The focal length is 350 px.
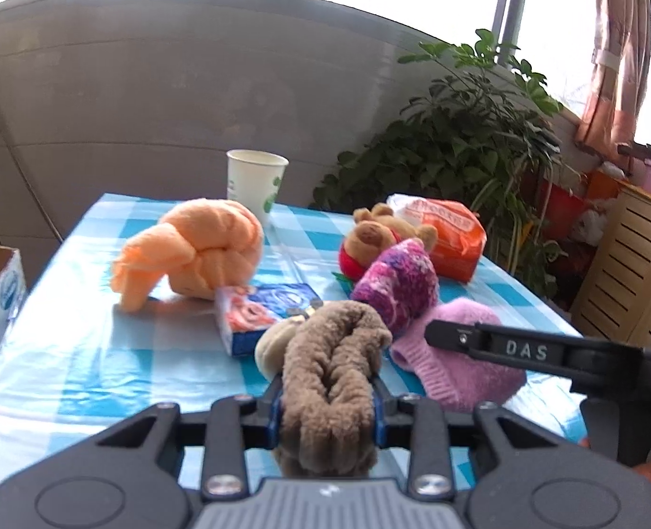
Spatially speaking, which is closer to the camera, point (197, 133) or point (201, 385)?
point (201, 385)

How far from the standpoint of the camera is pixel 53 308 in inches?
7.60

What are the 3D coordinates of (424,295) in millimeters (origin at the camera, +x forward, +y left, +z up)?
(245, -71, -21)

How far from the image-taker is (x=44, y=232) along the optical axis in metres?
0.79

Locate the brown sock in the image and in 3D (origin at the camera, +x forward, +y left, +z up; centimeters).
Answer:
[331, 374], at (12.3, -0.2, -3.9)

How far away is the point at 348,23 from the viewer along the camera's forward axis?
796 millimetres

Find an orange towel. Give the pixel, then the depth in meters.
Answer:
[198, 246], 0.230 meters

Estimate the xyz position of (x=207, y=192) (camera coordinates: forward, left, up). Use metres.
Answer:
(0.908, 0.316, 0.198)

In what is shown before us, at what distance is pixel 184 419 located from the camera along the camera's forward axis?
8.9cm

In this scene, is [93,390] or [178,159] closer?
[93,390]

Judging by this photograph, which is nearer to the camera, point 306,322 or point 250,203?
point 306,322

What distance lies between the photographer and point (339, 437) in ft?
0.32

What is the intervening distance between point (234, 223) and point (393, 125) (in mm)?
805

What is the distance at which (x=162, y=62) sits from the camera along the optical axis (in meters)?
0.73

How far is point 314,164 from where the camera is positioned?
945 mm

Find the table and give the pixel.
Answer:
[85,346]

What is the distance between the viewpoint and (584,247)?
100.8cm

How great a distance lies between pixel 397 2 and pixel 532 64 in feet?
1.74

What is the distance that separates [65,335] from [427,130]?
86.3 cm

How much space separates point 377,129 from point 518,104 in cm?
42.5
